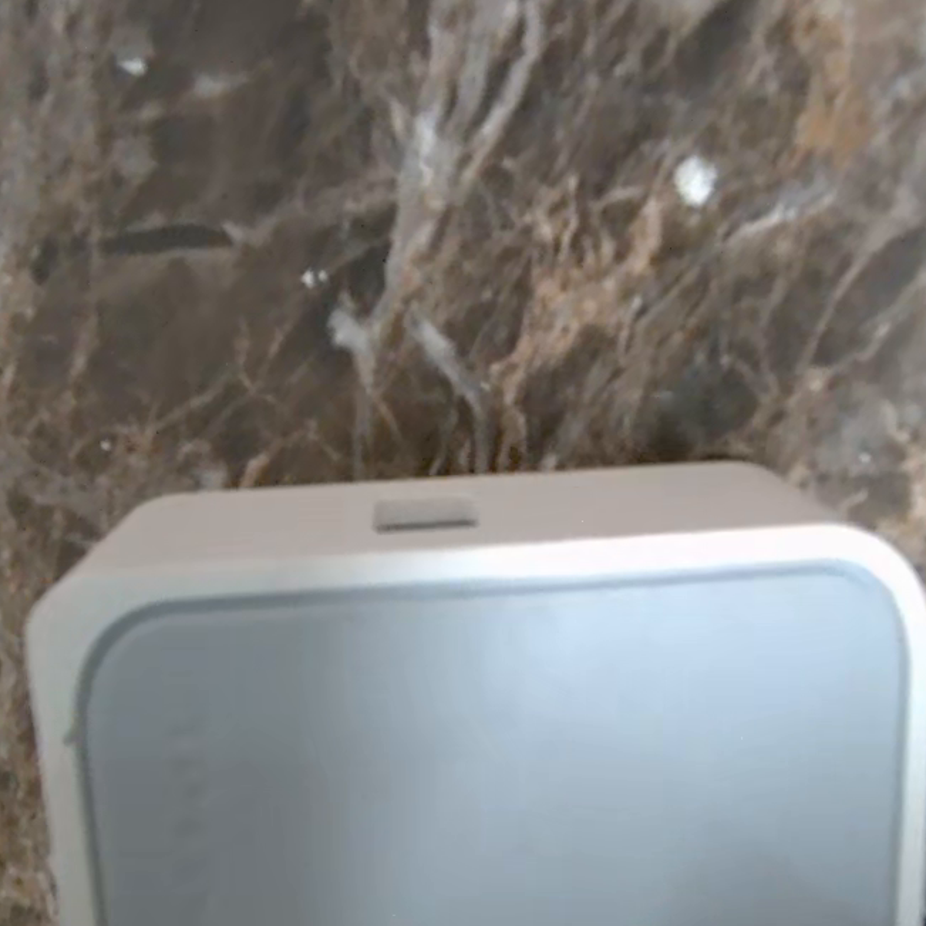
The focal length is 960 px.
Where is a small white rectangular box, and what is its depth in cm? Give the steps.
Pixel: (492, 753)
Opposite edges: (54, 874), (923, 874)
Apparent size = 923 - 54 = 869 px
Real size: about 6.7 cm
Distance = focal length * real size / apparent size = 960 * 6.7 / 869 = 7.4 cm
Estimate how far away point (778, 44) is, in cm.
9.0
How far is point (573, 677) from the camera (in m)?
0.071
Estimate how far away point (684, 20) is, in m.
0.092
